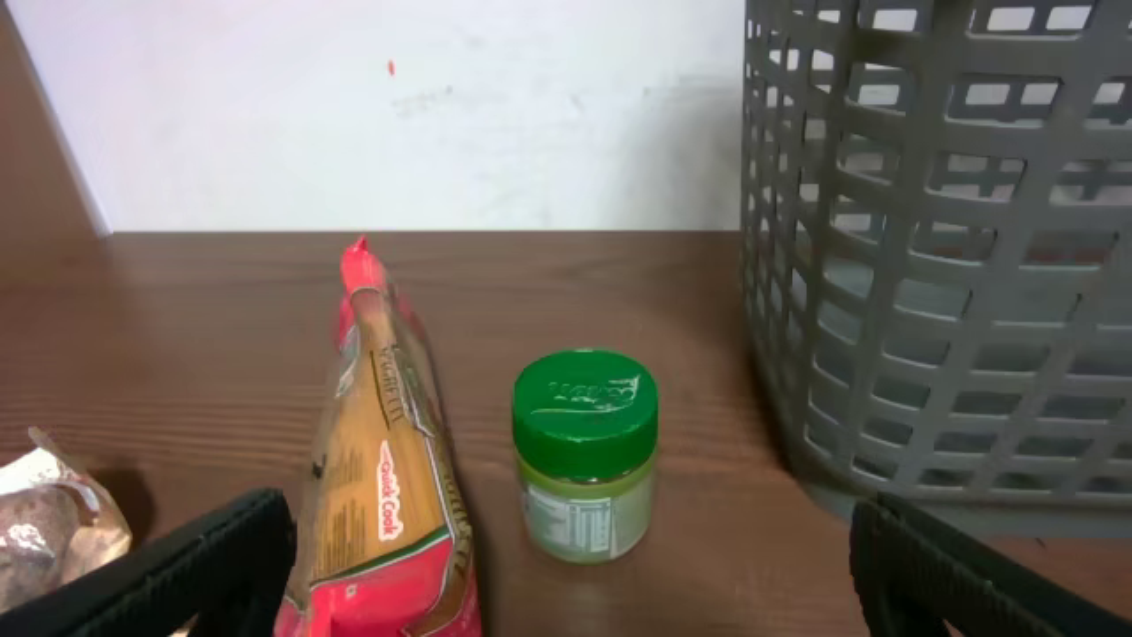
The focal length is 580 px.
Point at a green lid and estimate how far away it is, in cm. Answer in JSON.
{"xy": [584, 406], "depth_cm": 24.8}
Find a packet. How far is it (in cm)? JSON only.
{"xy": [382, 575], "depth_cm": 22.6}
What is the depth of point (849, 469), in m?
0.268
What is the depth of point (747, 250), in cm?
38.2
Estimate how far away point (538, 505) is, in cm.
26.2
